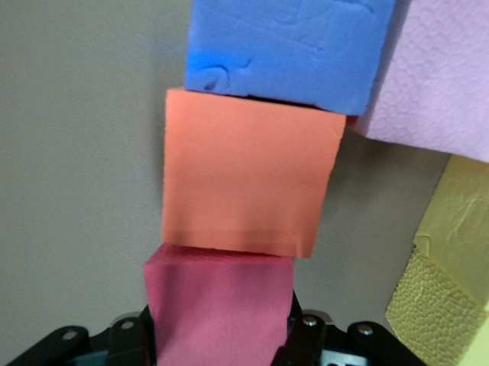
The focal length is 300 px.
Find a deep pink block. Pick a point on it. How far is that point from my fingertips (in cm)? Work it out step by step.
Where the fingertips would meet: pixel (226, 291), depth ~ 16.4 cm
Deep pink block: pixel (219, 304), depth ~ 12.1 cm
Forward = object depth - fingertip depth = 12.1 - 16.4 = -4.3 cm
Right of the fingertips ~ 0.0 cm
Down from the fingertips ~ -1.0 cm
Total distance = sqrt(forward**2 + right**2 + down**2) = sqrt((-4.3)**2 + 0.0**2 + (-1.0)**2) = 4.4 cm
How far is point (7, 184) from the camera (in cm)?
17.5
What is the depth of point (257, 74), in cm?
9.4
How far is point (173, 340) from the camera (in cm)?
12.3
